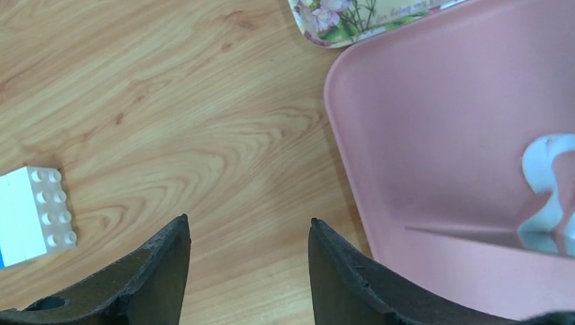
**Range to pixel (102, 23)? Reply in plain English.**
Approximately 30.4 cm.

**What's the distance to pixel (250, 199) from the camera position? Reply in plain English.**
Maybe 27.4 cm.

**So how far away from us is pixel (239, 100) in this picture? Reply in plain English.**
About 28.0 cm.

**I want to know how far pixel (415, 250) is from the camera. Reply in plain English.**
Its depth is about 25.2 cm.

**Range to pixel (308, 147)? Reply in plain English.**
Close to 27.0 cm.

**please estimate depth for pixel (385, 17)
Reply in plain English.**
Somewhere near 26.5 cm.

